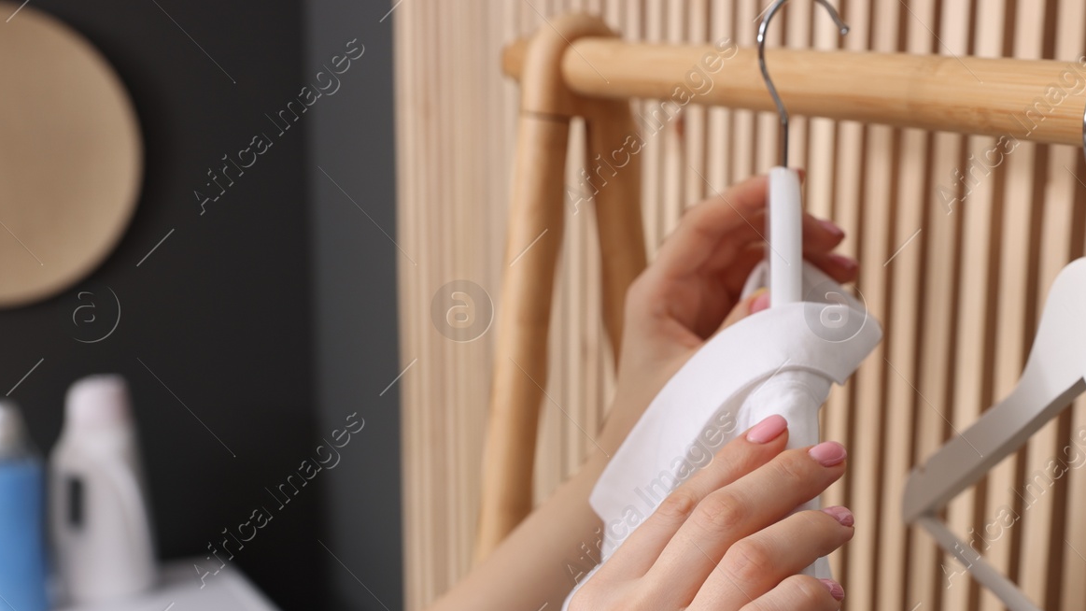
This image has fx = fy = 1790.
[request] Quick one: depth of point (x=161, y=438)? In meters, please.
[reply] 2.192 meters
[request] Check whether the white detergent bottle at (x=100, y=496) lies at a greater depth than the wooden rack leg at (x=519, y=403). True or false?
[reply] true
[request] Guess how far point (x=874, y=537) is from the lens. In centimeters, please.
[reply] 113.4 centimeters
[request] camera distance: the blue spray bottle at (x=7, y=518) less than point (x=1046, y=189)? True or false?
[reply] false
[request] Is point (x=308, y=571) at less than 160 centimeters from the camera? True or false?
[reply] false
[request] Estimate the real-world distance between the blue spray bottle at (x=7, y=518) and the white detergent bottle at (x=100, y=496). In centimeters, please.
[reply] 10.3 centimeters
